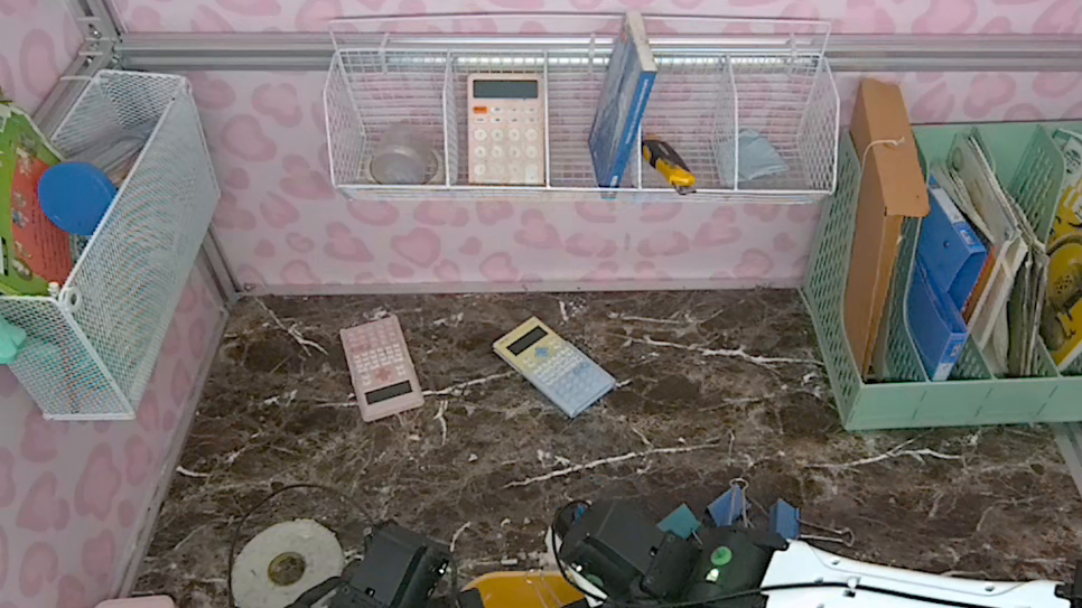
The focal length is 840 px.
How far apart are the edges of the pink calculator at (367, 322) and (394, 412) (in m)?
0.147
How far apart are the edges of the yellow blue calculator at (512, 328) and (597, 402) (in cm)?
16.8
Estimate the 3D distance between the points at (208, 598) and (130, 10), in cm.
66.8
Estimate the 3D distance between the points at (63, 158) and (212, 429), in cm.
40.0
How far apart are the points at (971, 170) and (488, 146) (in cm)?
57.4
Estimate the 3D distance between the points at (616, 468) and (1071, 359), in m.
0.602
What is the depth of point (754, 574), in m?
0.567
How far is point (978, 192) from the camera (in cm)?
98.8
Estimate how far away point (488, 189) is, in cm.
95.5
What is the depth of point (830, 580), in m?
0.541
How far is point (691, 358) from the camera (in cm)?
114.9
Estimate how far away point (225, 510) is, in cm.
100.7
